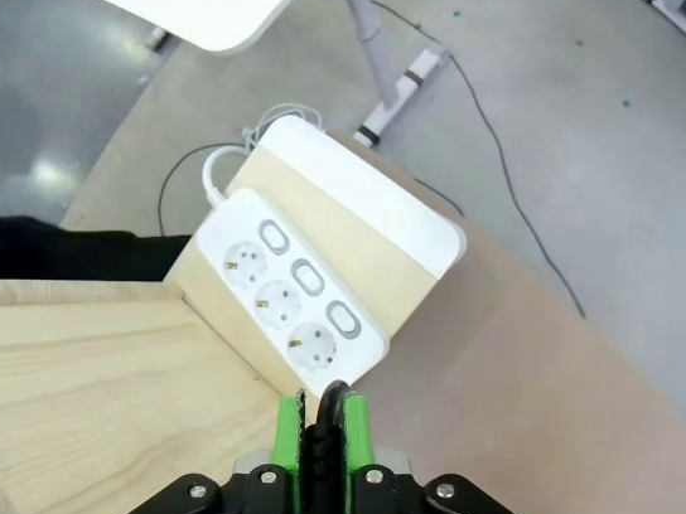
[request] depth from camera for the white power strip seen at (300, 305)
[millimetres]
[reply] 345 mm
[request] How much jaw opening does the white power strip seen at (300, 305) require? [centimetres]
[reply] 7.2 cm
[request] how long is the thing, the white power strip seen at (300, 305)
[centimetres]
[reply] 17.4 cm
